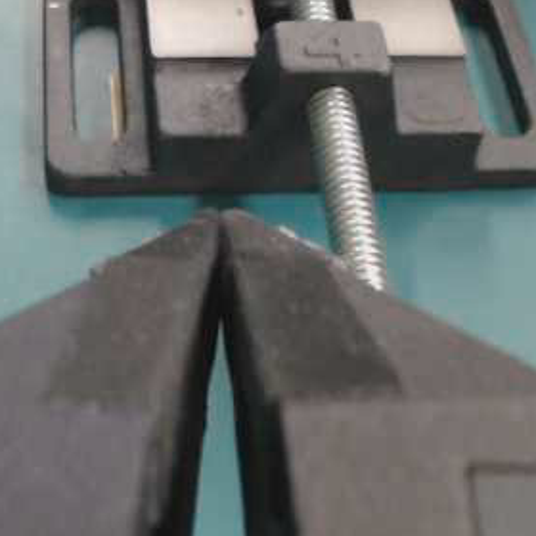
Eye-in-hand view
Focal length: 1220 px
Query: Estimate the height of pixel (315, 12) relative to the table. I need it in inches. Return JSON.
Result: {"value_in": 1.9}
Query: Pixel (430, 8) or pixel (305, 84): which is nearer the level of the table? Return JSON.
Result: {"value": "pixel (430, 8)"}
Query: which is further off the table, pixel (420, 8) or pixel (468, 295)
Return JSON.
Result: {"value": "pixel (420, 8)"}
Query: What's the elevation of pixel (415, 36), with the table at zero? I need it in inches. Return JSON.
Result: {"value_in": 1.2}
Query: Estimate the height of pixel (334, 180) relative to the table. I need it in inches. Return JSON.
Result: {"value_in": 2.0}
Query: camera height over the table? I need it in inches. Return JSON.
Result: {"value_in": 11.4}
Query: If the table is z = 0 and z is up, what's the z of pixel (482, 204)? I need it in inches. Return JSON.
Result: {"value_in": 0.0}
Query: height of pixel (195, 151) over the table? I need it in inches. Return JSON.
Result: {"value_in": 0.8}
